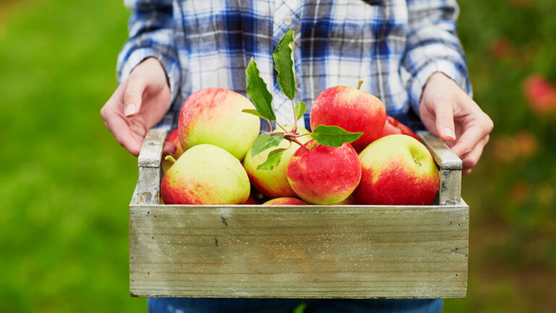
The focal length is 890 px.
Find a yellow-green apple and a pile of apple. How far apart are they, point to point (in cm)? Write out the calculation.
Yellow-green apple: pixel (205, 178), depth ~ 84.3 cm
Pile of apple: pixel (293, 151), depth ~ 86.9 cm
Offset in the image plane ~ 8.7 cm
Depth offset = 86.9 - 84.3 = 2.6 cm
Distance = sqrt(offset in the image plane**2 + depth offset**2) = sqrt(8.7**2 + 2.6**2) = 9.1 cm
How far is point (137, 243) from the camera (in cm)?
81.8
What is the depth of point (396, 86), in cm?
106.0
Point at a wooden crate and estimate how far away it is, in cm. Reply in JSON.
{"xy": [297, 244], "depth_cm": 81.5}
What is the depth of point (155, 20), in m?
1.090
